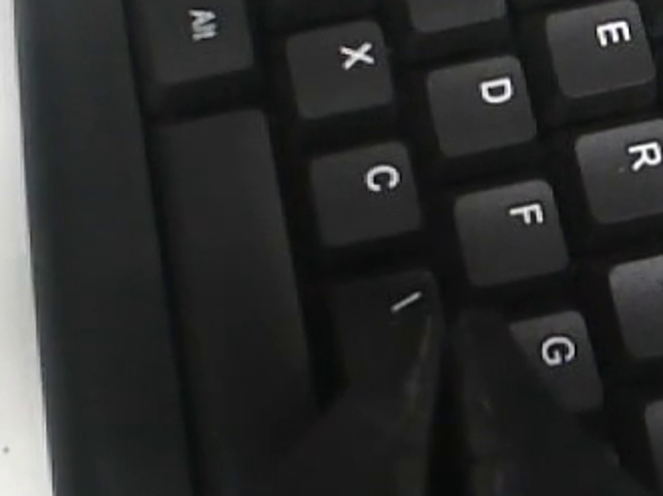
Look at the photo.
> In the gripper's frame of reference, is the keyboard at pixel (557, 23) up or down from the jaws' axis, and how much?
1.6 in up
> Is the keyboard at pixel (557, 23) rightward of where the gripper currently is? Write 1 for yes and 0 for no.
1
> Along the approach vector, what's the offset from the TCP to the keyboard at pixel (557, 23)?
~1.7 in
